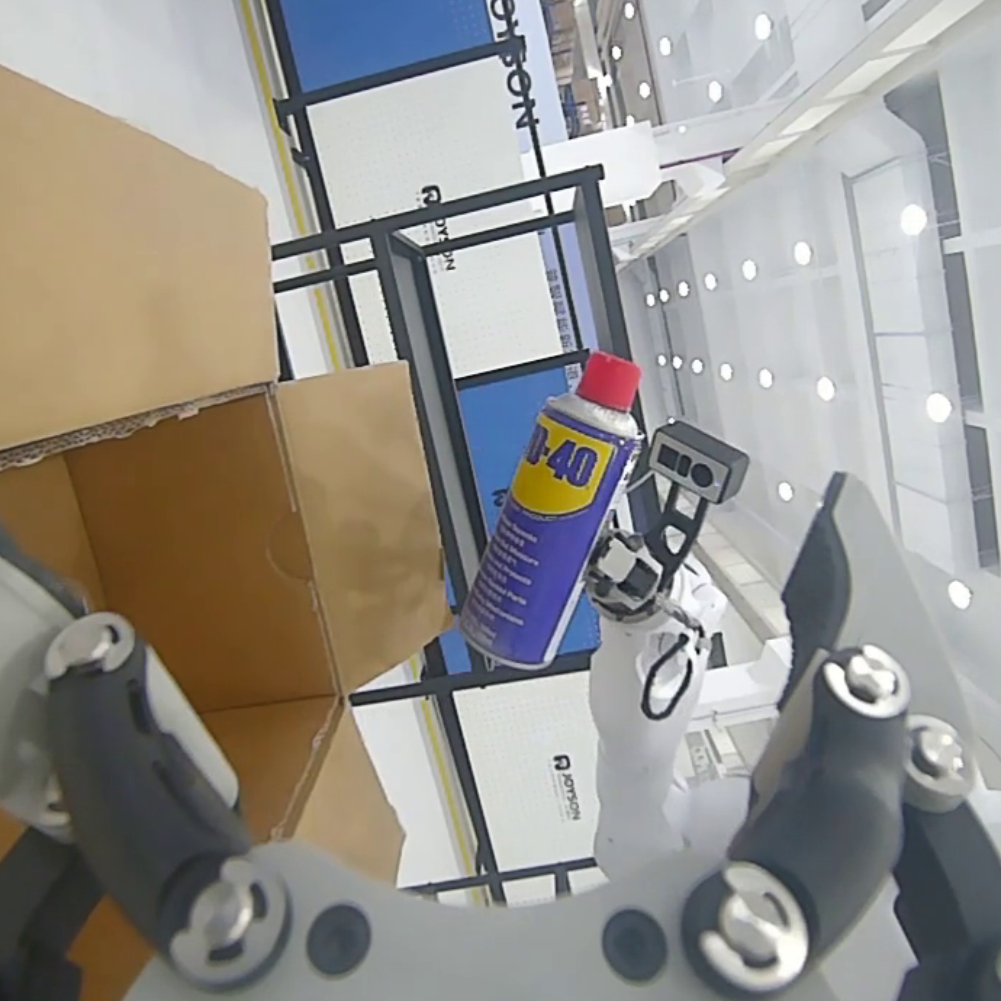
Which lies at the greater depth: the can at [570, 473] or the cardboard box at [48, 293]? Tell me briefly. Farther: the can
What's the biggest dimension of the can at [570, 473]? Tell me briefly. I'd say 0.195 meters.
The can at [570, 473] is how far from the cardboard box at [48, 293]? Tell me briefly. ~0.267 meters
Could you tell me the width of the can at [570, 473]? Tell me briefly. roughly 0.059 meters
